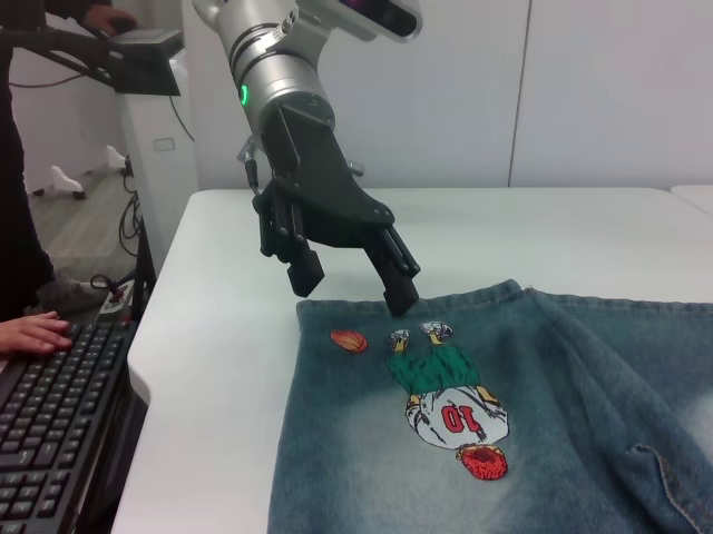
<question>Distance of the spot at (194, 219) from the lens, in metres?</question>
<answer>0.743</answer>
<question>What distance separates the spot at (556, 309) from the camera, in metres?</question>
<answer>0.514</answer>
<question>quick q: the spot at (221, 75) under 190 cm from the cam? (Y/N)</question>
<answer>Y.</answer>
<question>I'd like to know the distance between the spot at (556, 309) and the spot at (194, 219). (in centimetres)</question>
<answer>41.2</answer>
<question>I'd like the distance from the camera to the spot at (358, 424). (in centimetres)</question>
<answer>40.7</answer>
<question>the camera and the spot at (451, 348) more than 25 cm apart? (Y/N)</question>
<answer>Y.</answer>
